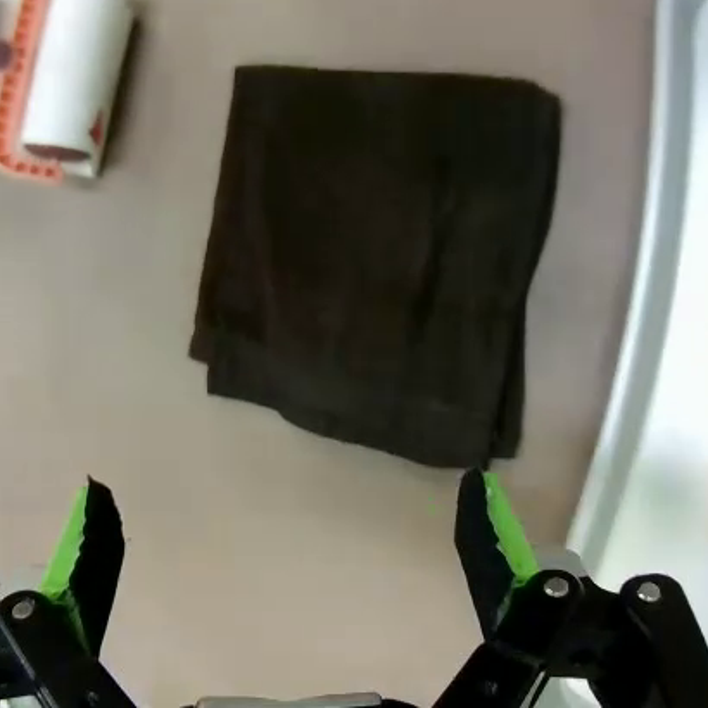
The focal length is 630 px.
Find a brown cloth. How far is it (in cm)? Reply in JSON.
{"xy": [384, 208], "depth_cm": 27.2}
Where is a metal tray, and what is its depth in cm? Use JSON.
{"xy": [698, 496], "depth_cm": 19.7}
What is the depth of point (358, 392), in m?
0.271
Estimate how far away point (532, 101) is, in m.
0.234
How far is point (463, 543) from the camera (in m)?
0.122
